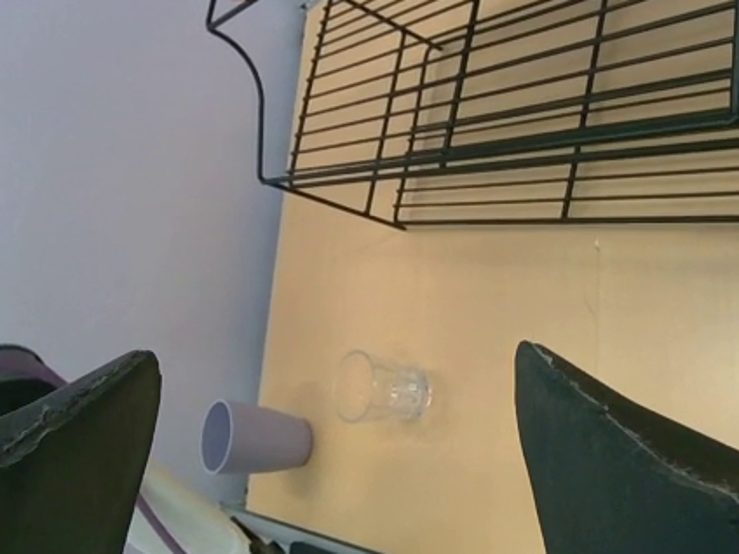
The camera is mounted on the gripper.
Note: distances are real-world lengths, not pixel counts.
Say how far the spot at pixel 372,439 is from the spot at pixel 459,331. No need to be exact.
Approx. 149 mm.
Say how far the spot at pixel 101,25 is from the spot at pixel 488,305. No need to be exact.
Approx. 635 mm.
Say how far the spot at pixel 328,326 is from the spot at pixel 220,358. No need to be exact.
Approx. 218 mm.
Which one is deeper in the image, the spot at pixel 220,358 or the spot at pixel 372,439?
The spot at pixel 220,358.
